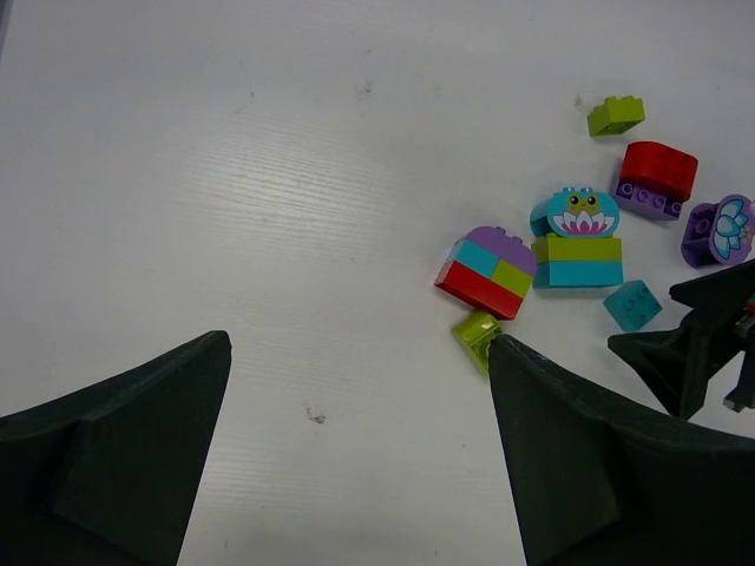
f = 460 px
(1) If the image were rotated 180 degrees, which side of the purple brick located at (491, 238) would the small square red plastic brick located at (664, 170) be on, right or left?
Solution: left
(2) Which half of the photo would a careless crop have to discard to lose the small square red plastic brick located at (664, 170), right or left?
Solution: right
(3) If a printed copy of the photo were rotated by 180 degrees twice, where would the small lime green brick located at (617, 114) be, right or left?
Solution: right
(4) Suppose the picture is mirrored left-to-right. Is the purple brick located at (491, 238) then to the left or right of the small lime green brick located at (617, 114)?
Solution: right
